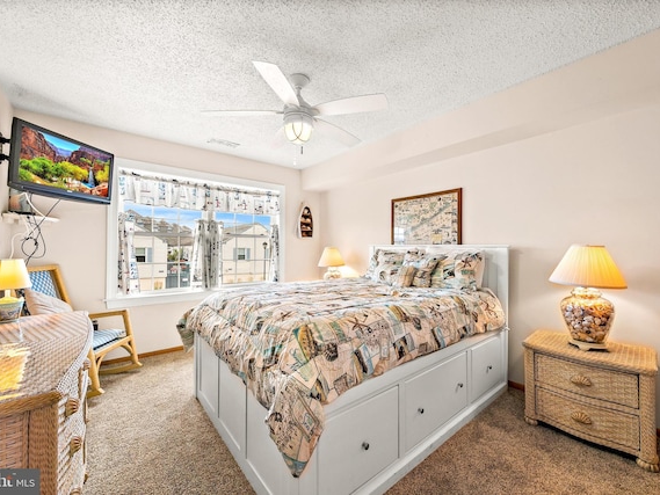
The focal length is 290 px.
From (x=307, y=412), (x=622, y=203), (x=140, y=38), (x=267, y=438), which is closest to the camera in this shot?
(x=307, y=412)

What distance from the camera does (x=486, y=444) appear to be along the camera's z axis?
6.47 feet

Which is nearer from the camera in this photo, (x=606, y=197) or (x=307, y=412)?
(x=307, y=412)

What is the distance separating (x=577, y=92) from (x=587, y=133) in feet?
1.44

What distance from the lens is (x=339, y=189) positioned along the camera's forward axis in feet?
16.1

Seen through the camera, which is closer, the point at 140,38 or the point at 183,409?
the point at 140,38

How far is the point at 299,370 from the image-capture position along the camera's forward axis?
4.32 ft

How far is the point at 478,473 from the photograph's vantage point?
1.72 m

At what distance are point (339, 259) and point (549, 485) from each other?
332cm

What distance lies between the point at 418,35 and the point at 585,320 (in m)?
2.24

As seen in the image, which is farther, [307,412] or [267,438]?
[267,438]

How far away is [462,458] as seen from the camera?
184cm

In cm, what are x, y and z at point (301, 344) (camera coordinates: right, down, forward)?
(-14, 46, 139)

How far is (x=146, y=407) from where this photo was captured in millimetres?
2431

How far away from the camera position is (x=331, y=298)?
7.25 feet

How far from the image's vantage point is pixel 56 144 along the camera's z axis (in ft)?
7.69

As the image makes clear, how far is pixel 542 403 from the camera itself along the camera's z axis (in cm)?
215

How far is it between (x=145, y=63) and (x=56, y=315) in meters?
1.85

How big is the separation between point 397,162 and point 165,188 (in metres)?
2.94

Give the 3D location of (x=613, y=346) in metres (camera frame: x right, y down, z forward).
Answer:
(2.08, 0.72, 2.15)

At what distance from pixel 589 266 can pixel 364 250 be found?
270cm

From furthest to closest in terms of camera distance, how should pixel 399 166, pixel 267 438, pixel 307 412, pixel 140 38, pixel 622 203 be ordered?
pixel 399 166, pixel 622 203, pixel 140 38, pixel 267 438, pixel 307 412

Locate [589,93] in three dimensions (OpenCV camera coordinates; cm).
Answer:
(186, -111, 210)
